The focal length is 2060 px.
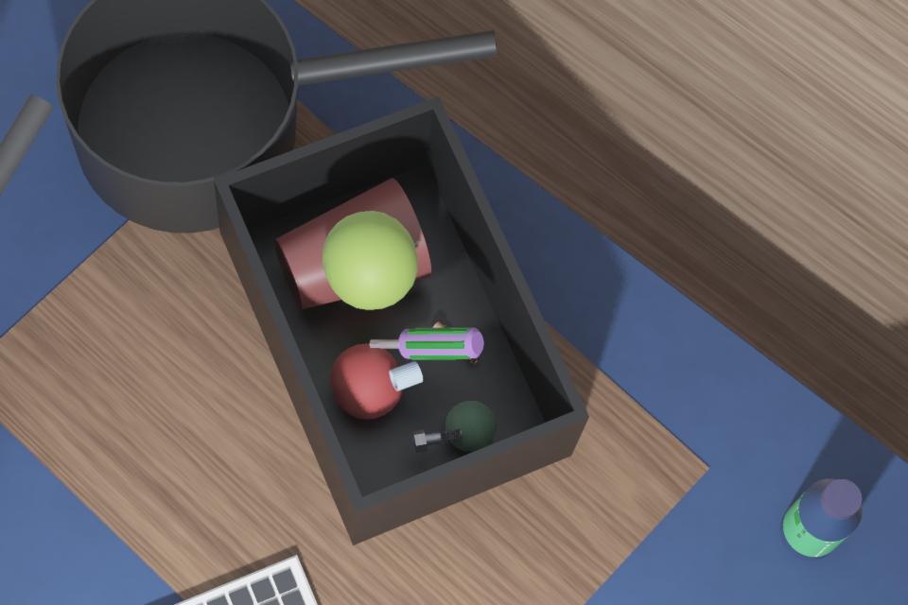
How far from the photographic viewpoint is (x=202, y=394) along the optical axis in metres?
1.741

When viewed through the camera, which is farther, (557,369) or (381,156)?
(381,156)

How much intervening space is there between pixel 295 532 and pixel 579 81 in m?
0.524

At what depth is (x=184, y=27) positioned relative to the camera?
183.6 cm

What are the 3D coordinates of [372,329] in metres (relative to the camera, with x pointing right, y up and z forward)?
(-0.070, -0.023, 1.766)

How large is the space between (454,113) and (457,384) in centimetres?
52.0

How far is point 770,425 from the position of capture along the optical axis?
1767 mm

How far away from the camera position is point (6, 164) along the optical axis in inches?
66.01

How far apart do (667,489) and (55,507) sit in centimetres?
51.1

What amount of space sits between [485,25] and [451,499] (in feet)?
1.677

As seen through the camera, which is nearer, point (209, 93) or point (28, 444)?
point (28, 444)

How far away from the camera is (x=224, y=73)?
183.5 centimetres

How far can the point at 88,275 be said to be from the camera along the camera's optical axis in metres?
1.769

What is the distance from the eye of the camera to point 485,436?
5.597 feet

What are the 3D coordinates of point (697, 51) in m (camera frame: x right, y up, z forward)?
(0.206, 0.212, 1.743)

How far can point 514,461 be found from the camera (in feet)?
5.473
